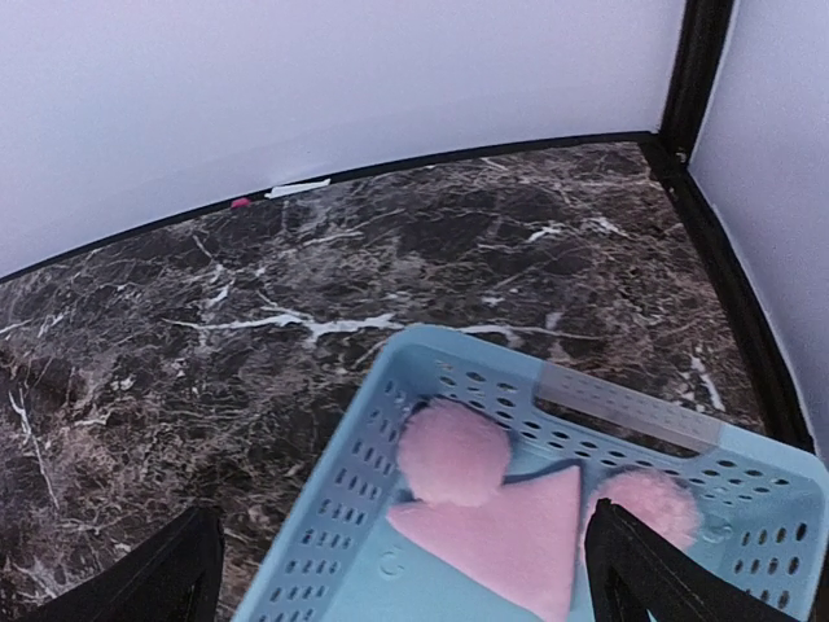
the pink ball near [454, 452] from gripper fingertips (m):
0.111
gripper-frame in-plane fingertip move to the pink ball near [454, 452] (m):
right by 0.023; down by 0.059
